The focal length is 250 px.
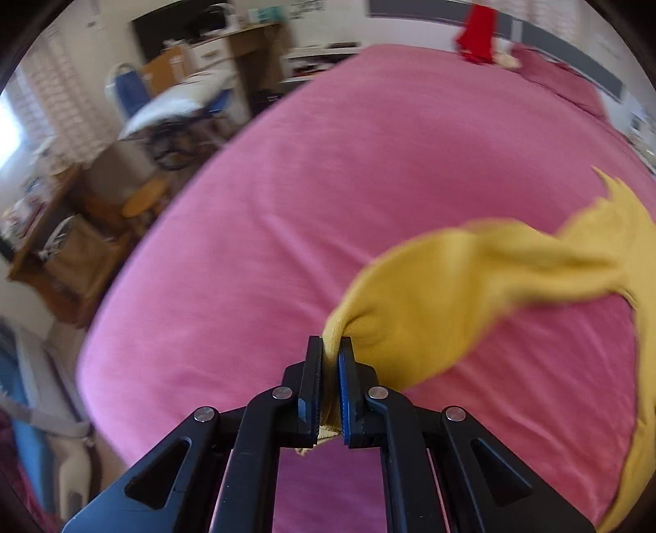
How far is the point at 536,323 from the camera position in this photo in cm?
15.0

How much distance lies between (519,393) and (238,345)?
0.22 metres

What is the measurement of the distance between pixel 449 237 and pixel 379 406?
13.4 centimetres

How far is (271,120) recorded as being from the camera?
373mm

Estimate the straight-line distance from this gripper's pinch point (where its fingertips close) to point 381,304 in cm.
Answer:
3.9

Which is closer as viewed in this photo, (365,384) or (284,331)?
(365,384)

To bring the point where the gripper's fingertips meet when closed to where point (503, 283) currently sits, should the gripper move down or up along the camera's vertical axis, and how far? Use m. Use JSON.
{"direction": "up", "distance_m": 0.032}

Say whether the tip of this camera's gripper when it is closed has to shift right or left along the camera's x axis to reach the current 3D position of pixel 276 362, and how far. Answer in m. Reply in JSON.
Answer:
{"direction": "left", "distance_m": 0.038}

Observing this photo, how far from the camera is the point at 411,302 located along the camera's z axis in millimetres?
151

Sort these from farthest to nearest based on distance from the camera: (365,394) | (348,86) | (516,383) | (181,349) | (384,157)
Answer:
1. (348,86)
2. (384,157)
3. (181,349)
4. (516,383)
5. (365,394)

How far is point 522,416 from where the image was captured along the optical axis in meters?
0.12

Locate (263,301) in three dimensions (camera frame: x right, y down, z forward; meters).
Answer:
(-0.054, 0.018, 0.207)

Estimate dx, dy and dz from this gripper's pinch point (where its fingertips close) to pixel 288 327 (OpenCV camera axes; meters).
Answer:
(-0.030, 0.002, 0.061)

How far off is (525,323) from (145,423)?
338mm

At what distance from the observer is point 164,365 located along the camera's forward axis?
7.64 inches

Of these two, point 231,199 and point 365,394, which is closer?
point 365,394

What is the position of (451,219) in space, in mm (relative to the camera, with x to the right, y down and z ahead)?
(115, -57, 216)

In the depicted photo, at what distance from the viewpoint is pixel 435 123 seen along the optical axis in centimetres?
31.3

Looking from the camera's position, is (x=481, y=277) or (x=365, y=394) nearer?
(x=365, y=394)

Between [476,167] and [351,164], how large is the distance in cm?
15.3

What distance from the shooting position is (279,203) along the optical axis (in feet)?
0.85

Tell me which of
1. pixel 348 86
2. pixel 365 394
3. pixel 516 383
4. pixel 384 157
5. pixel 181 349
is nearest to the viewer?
pixel 365 394

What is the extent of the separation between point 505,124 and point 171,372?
1.949ft

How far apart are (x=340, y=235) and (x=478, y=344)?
14.5 centimetres

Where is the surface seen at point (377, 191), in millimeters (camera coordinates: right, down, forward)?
(50, -89, 245)

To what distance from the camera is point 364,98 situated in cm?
38.1

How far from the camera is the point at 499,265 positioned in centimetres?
16.7
